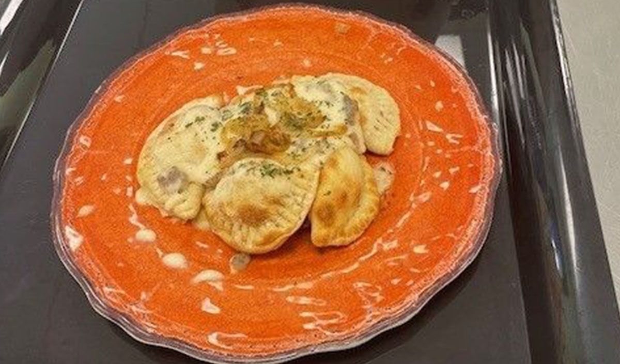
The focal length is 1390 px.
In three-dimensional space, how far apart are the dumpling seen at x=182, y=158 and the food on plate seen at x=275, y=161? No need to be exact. They're about 6 centimetres apart.
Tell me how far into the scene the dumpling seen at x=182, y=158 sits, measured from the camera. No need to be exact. Its depth is about 85 centimetres.
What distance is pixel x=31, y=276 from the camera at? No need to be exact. Estimated at 84 centimetres.
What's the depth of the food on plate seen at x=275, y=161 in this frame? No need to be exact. About 83 centimetres from the camera.
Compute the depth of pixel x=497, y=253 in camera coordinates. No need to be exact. 81 centimetres or so.
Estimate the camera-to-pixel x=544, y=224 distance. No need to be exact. Estimated at 80 centimetres.
